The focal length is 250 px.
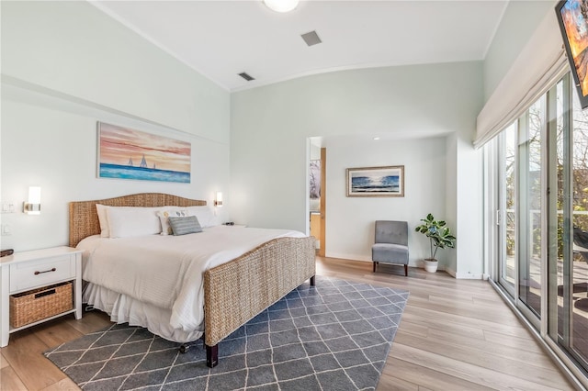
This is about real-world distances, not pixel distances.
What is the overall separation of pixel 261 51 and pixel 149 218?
2.76 m

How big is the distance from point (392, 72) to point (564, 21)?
272 centimetres

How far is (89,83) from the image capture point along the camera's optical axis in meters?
2.69

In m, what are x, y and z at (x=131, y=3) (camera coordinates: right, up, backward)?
(-1.76, 2.09, -2.71)

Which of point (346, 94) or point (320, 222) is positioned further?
point (320, 222)

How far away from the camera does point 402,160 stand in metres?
4.46

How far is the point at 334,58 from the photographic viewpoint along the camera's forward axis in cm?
379

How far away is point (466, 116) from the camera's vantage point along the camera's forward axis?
3.65 metres

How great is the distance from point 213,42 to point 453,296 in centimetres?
453

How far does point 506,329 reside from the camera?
90.0 inches

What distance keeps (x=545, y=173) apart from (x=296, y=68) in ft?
11.3

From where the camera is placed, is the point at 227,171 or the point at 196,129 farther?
the point at 227,171

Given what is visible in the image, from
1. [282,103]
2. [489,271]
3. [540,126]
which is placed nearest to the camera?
[540,126]

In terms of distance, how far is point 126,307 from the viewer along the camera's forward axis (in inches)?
90.8

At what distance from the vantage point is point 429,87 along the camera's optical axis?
378 cm

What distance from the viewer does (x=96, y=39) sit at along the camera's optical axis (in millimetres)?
2760

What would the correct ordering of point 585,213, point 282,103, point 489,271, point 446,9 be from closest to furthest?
point 585,213 < point 446,9 < point 489,271 < point 282,103

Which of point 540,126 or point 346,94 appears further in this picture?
point 346,94

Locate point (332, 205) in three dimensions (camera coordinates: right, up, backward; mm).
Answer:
(767, -194, -5016)

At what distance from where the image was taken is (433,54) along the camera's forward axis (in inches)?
142

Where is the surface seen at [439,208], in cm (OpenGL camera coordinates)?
(246, -22, -421)

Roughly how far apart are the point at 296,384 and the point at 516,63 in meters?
3.13

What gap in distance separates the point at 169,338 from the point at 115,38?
3333 millimetres
